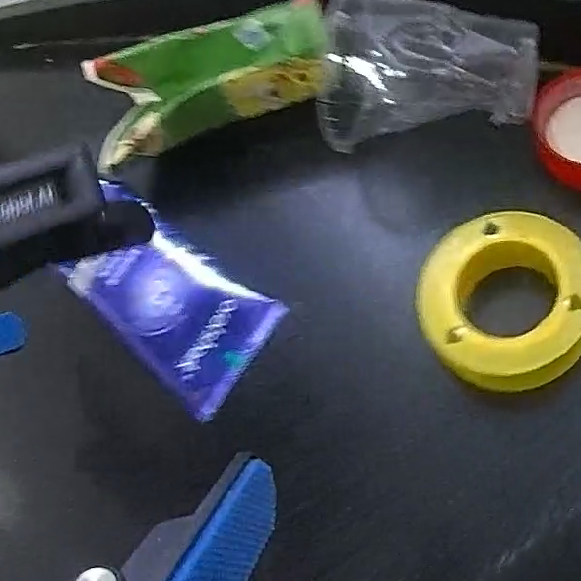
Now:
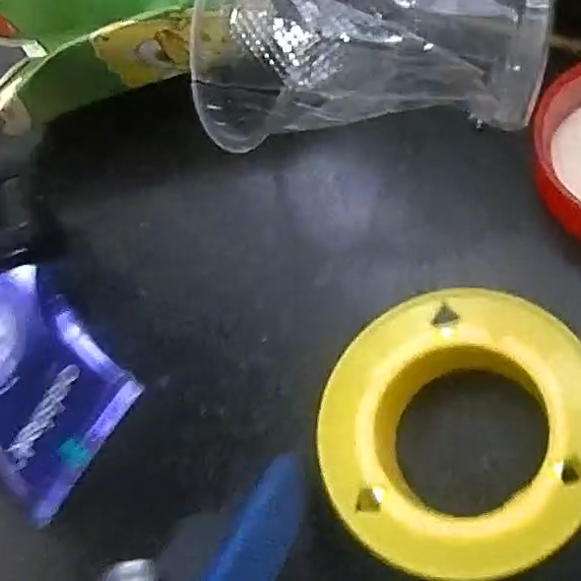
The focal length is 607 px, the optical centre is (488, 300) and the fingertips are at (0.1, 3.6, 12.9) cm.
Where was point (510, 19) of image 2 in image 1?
[512, 53]
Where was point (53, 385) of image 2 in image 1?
[214, 316]
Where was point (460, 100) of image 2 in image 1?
[486, 106]
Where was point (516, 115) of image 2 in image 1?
[521, 112]
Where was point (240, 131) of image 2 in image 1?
[350, 131]
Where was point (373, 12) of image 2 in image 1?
[427, 55]
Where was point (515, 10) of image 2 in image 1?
[514, 47]
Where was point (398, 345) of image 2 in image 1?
[463, 247]
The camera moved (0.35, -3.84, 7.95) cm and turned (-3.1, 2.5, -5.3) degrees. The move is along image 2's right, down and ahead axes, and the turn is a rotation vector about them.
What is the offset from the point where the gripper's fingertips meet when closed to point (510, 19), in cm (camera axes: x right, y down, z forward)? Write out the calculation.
Same point in image 1: (512, 53)
Lens distortion: too large to triangulate
Depth by eye ≈ 11.7 cm
Right of the camera ≈ 0.5 cm
Down from the camera ≈ -5.9 cm
From the fingertips = (right, down, depth) - fingertips = (0.5, -5.9, 11.7) - (0.1, 3.6, 12.9) = (0.4, -9.5, -1.2) cm
Would the fingertips close on that exact spot? no
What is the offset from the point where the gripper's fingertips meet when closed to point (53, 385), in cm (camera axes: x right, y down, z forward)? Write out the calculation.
Same point in image 1: (214, 316)
Lens distortion: too large to triangulate
Depth by eye ≈ 13.3 cm
Right of the camera ≈ -11.9 cm
Down from the camera ≈ 2.3 cm
From the fingertips = (right, down, depth) - fingertips = (-11.9, 2.3, 13.3) - (0.1, 3.6, 12.9) = (-12.0, -1.3, 0.4) cm
Would the fingertips close on that exact spot? no
